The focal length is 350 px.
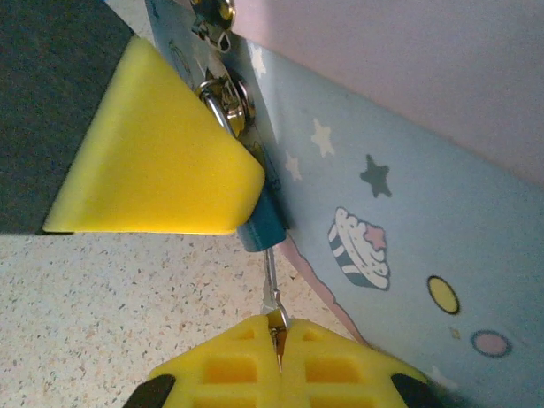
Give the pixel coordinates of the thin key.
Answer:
(271, 289)

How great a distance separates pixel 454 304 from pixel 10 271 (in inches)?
12.29

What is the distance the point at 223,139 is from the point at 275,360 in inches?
1.78

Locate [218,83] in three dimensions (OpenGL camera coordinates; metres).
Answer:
(-0.013, 0.030, -0.086)

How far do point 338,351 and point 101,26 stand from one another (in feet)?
0.235

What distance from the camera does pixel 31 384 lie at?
19.9 cm

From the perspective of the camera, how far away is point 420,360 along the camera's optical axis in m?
0.066

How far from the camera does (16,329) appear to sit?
0.228 m

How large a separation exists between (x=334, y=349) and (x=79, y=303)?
199 mm

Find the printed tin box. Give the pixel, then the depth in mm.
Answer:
(417, 213), 51 mm

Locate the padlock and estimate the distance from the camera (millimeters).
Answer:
(261,224), 88 millimeters

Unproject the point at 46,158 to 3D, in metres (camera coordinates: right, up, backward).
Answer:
(-0.032, 0.006, -0.049)

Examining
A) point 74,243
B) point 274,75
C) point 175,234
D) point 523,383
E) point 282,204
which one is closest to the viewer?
point 523,383

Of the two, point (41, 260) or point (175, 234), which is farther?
point (41, 260)

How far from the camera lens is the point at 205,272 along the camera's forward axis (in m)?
0.188

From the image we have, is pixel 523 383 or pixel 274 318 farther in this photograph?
pixel 274 318

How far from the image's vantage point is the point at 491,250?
0.043 metres

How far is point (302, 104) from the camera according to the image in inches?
2.53

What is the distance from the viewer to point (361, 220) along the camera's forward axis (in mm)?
64

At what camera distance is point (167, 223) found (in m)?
0.064
